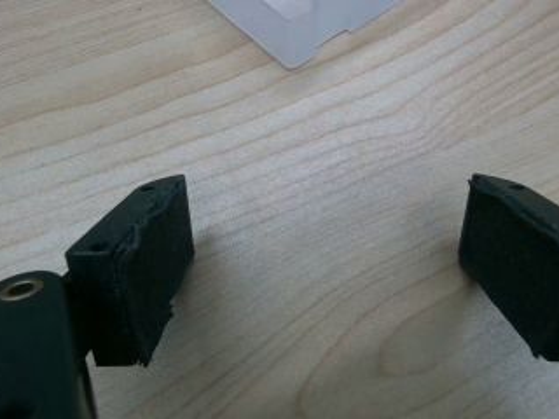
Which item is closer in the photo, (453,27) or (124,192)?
(124,192)

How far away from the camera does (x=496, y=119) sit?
0.12m

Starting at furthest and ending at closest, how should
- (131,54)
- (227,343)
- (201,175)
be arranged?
(131,54)
(201,175)
(227,343)

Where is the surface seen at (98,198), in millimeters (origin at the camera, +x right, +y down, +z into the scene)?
(-52, -3, 112)

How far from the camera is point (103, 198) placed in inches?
4.41

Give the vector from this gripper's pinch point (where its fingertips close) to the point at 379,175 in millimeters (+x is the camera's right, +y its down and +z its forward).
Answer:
(13, -12, 0)

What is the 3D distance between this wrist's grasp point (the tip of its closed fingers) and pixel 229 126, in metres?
0.04

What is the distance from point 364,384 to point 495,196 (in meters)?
0.05

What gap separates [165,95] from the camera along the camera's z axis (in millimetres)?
127

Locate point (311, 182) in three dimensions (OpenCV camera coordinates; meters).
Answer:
(0.010, -0.008, 0.111)

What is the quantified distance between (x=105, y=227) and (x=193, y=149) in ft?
0.18

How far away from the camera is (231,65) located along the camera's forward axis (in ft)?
0.43

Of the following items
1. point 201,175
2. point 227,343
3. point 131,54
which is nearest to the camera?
point 227,343

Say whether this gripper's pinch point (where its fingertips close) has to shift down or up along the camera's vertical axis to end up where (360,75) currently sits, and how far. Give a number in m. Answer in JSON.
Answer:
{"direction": "up", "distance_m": 0.048}

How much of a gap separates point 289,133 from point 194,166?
0.100ft

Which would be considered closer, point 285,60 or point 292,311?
point 292,311

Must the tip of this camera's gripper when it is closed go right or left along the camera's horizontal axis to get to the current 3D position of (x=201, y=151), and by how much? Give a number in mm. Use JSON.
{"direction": "left", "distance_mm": 40}

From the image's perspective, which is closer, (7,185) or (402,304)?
(402,304)

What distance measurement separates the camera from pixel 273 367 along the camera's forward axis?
90 millimetres

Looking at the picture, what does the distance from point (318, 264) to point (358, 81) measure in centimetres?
6.6

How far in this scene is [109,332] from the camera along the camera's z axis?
6.5cm

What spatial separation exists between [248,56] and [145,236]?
88mm

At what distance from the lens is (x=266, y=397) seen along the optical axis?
8.8cm

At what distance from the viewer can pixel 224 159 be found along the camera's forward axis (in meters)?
0.12

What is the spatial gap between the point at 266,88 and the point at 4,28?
10.0 centimetres

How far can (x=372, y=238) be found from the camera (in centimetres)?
10.3

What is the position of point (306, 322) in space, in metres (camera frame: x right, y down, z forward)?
(0.007, 0.028, 0.094)
